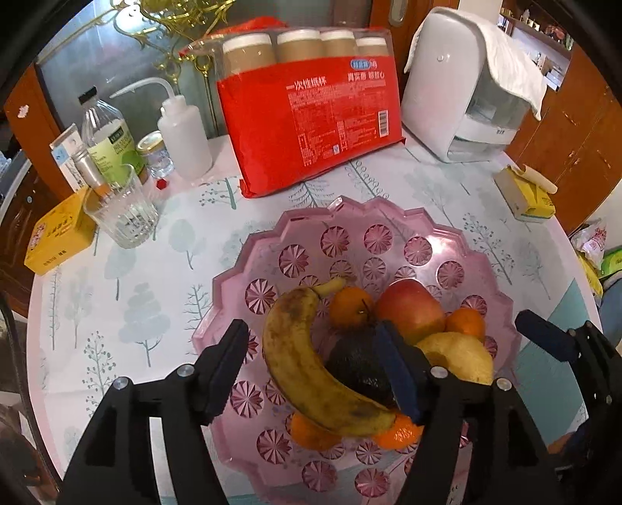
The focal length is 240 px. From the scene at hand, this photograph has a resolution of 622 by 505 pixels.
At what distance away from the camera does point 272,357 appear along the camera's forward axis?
0.14m

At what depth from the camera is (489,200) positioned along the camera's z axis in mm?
332

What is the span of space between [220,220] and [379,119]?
0.874 ft

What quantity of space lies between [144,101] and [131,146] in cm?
7.5

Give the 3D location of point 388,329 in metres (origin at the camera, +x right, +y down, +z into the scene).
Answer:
(0.036, 0.031, 0.103)

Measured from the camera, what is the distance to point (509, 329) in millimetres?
159

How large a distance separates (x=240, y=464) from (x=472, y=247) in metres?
0.36

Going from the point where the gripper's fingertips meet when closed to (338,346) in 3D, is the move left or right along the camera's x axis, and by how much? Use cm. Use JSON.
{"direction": "right", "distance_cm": 2.2}

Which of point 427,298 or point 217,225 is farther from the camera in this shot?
point 217,225

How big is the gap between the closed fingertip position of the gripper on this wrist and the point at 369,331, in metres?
0.07

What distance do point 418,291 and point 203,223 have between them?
9.97 inches

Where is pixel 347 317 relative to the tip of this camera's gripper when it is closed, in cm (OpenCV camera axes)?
(3.3, 1.2, 6.8)

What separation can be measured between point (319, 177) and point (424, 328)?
0.803 feet

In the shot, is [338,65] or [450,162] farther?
[450,162]

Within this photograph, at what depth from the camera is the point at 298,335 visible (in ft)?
0.50

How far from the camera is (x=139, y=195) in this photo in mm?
234

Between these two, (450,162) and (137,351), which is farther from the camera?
(450,162)

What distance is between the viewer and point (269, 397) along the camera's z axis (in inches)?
6.55

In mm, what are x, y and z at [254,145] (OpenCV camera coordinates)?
(-60, -129, 234)

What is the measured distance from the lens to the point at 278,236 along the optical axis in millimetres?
199

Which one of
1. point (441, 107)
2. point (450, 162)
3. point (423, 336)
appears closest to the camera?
point (423, 336)

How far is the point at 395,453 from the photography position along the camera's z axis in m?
0.14

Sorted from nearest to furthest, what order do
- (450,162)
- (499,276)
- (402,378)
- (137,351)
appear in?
(402,378), (137,351), (499,276), (450,162)

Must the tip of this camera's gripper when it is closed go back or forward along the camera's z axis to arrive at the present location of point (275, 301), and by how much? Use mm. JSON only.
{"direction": "forward", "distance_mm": 70}

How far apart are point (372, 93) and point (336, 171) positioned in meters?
0.13

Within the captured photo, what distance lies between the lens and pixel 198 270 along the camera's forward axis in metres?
0.25

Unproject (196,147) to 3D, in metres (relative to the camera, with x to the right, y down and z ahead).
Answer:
(-0.160, -0.165, 0.283)
